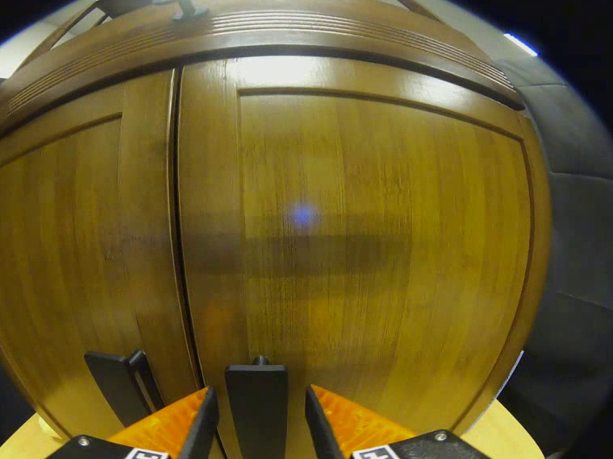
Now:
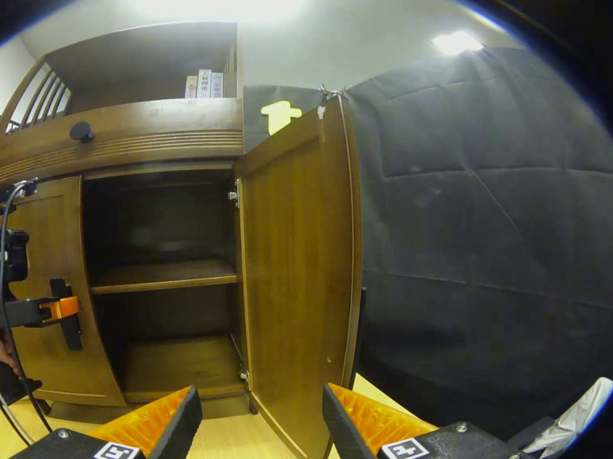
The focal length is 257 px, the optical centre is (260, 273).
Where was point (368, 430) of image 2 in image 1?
on the gripper
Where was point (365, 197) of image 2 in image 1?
hidden
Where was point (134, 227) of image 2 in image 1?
hidden
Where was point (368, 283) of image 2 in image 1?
hidden
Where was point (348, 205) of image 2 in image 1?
moved
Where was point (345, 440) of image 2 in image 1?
on the gripper
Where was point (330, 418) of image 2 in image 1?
on the gripper
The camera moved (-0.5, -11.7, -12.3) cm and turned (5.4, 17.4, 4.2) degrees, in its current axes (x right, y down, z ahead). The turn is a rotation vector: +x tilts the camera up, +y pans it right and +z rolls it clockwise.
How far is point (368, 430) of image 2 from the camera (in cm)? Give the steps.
Same point in image 1: it moves with the camera, so can't triangulate
Depth by eye: about 9.0 cm
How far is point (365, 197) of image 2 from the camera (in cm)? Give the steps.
Same point in image 1: hidden, so can't triangulate
Depth by eye: about 96.9 cm
